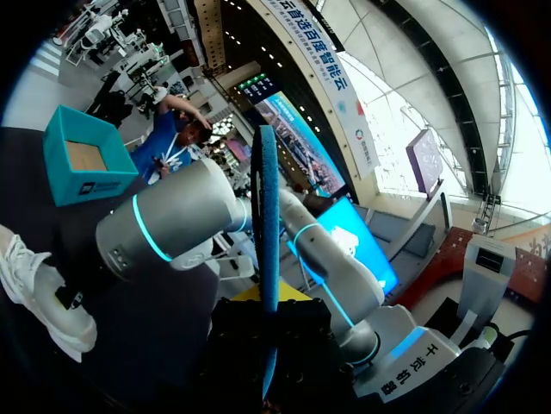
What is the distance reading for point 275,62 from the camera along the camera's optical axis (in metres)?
5.57

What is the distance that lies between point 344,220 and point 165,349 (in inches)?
59.12

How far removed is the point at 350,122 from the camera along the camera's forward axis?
641.8cm

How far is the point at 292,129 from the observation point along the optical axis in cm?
723.1

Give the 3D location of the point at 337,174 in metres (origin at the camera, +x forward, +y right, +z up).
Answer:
(7.685, 2.811, 1.632)

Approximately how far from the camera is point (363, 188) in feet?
24.53

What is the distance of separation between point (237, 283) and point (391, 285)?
257.4cm

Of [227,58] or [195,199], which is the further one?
[227,58]

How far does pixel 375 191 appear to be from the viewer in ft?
24.87

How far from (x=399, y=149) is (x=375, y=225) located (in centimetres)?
449.1

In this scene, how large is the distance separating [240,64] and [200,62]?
185.4 centimetres

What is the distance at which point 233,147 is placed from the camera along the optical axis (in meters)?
6.93

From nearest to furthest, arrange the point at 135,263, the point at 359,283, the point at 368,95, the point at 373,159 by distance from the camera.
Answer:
the point at 135,263 → the point at 359,283 → the point at 368,95 → the point at 373,159

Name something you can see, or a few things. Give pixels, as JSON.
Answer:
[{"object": "insole", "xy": [269, 224]}]

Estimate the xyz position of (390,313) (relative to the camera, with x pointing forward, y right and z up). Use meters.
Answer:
(0.411, 0.358, -0.314)

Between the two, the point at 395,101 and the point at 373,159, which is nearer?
the point at 395,101

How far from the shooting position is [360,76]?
519.8 cm

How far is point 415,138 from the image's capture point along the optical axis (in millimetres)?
1476
